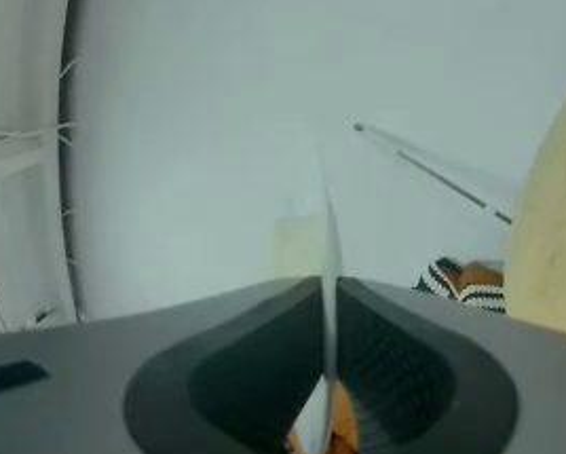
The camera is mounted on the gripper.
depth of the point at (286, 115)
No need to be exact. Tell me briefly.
1.07 m, roughly.
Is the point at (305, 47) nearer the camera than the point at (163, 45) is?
Yes.
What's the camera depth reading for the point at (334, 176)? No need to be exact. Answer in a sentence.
It's about 1.12 m away.
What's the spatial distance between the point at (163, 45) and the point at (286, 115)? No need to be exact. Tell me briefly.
roughly 0.61 m
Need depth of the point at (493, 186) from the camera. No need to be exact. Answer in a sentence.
Its depth is about 0.89 m.
